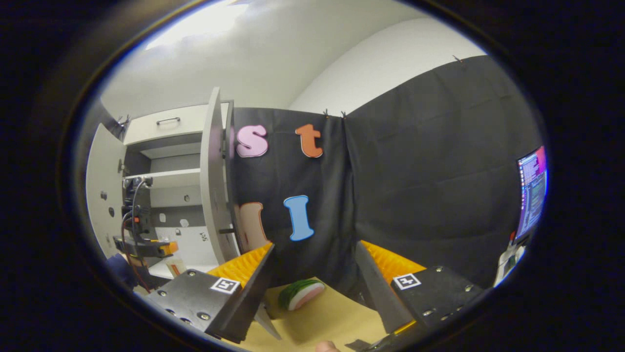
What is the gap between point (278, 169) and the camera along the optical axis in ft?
2.95

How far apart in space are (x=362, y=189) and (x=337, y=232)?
0.38 meters

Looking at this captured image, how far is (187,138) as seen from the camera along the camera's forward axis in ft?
1.41

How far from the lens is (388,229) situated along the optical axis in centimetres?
84.8

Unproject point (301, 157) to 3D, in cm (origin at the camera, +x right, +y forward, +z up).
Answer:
(-7.7, 99.0, 16.1)

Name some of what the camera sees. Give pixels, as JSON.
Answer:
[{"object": "counter", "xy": [322, 317]}]

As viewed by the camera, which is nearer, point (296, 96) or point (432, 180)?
point (432, 180)

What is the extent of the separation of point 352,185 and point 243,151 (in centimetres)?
79.2

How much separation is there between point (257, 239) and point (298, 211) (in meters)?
0.30

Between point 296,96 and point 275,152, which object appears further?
point 296,96

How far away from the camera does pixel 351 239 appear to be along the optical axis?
1.04 meters

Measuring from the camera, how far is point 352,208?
1089 mm

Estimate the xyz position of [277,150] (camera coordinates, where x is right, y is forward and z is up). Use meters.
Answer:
(-0.219, 0.922, 0.201)

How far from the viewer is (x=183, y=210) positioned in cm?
55.5

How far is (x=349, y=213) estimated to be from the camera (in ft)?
3.50

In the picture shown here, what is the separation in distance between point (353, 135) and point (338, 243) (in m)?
0.91

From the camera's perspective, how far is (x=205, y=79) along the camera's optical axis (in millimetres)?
1255

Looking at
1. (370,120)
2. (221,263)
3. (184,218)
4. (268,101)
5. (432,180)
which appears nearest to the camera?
(221,263)
